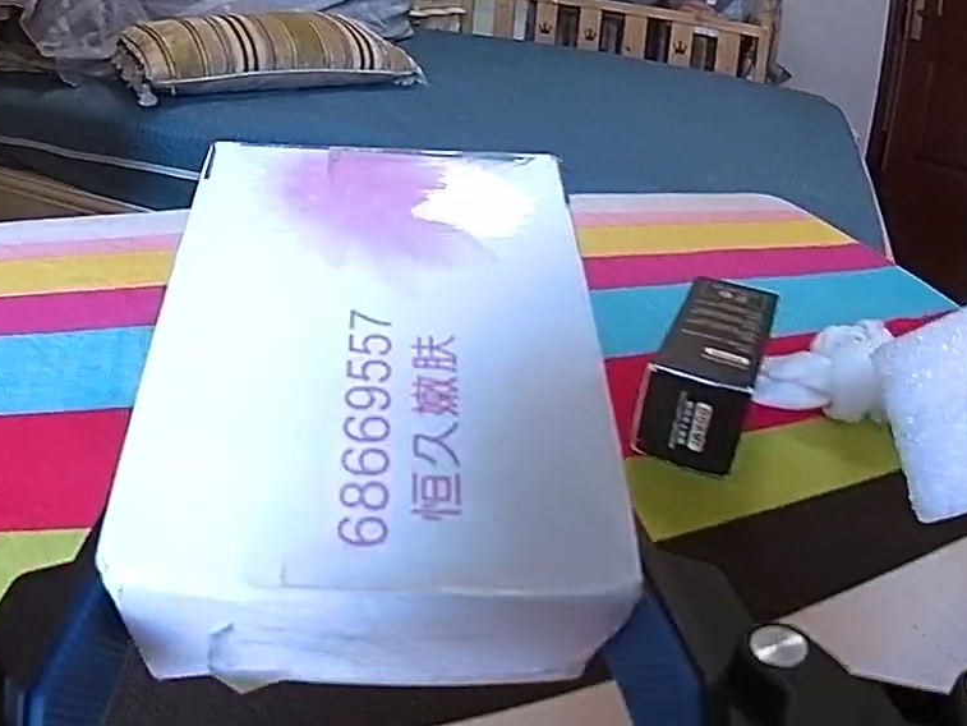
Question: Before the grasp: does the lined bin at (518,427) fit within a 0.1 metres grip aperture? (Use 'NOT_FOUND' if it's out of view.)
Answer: NOT_FOUND

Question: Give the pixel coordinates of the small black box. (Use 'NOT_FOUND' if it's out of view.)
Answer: (703,393)

